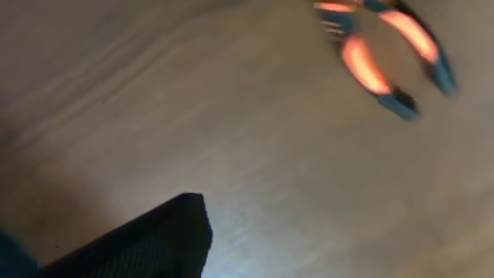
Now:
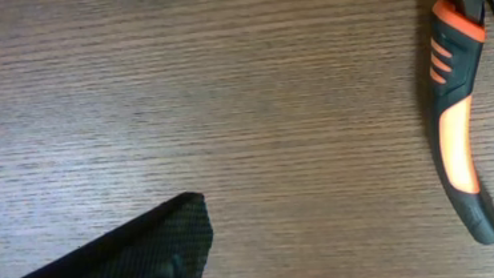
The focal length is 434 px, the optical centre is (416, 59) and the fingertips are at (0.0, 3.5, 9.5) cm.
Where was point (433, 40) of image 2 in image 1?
[323, 21]
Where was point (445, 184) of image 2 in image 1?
[371, 93]
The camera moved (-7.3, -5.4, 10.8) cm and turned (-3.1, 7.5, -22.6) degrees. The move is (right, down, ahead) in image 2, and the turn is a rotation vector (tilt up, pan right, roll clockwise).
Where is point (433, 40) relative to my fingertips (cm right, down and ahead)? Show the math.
Same point in image 1: (323, 21)
Lens distortion: small
With the camera's turn undone = (323, 21) rotated by (3.1, -7.5, 22.6) degrees = (290, -50)
Parallax in x = 290 - 433 = -143 px
Pixels from centre = 290 - 416 = -126 px
Depth = (focal length * move right - pixels from centre * move ahead) / parallax = (434 * (-7.3) - (-126) * 10.8) / (-143) = (-3168.2 - (-1360.8)) / (-143) = -1807.4 / (-143) = 12.6 cm
Right of the camera = (x - centre x) * depth / focal length = (433 - 416) * 12.6 / 434 = 0.5 cm
Down from the camera = (y - centre y) * depth / focal length = (40 - 59) * 12.6 / 434 = -0.6 cm
Offset = (right, down, depth) - fingertips = (0.5, -0.6, 12.6) - (0.0, 3.5, 9.5) = (0.5, -4.1, 3.1) cm
Would the fingertips close on that exact spot? no
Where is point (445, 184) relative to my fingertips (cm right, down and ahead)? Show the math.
Same point in image 1: (371, 93)
Lens distortion: small
With the camera's turn undone = (371, 93) rotated by (3.1, -7.5, 22.6) degrees = (309, 39)
Parallax in y = 39 - 184 = -145 px
Pixels from centre = 39 - 59 = -20 px
Depth = (focal length * move down - pixels from centre * move ahead) / parallax = (434 * (-5.4) - (-20) * 10.8) / (-145) = (-2343.6 - (-216)) / (-145) = -2127.6 / (-145) = 14.7 cm
Right of the camera = (x - centre x) * depth / focal length = (445 - 416) * 14.7 / 434 = 1.0 cm
Down from the camera = (y - centre y) * depth / focal length = (184 - 59) * 14.7 / 434 = 4.2 cm
Offset = (right, down, depth) - fingertips = (1.0, 4.2, 14.7) - (0.0, 3.5, 9.5) = (1.0, 0.7, 5.2) cm
Would the fingertips close on that exact spot? no
